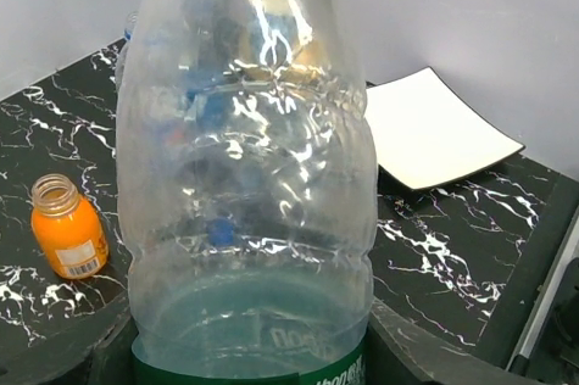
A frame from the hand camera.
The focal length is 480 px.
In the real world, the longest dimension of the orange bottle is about 11 centimeters.
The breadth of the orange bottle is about 6 centimeters.
